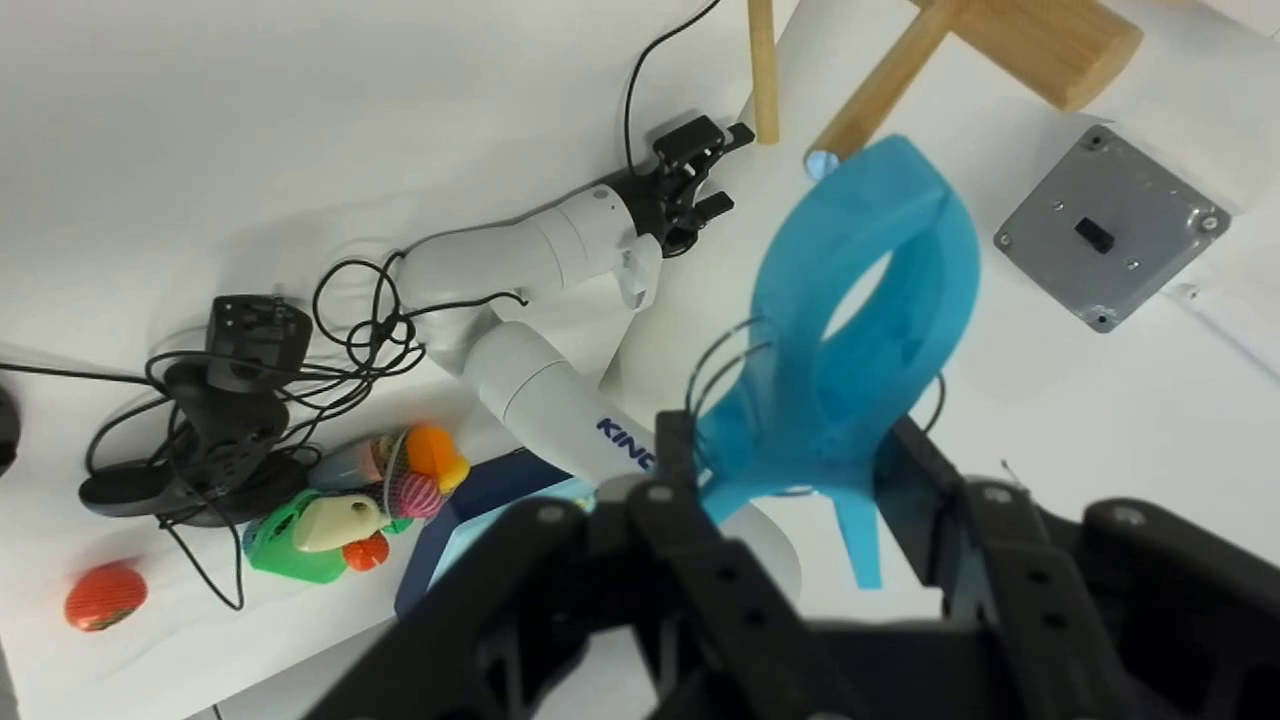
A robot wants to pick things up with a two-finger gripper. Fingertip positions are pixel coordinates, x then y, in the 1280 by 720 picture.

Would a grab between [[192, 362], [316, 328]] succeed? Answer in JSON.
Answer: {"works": true}

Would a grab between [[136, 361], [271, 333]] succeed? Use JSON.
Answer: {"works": false, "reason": "finger_hits_object"}

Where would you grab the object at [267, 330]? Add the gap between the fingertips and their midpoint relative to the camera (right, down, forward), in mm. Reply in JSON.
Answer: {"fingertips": [[193, 372], [316, 319]], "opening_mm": 90, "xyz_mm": [-286, -12, 544]}

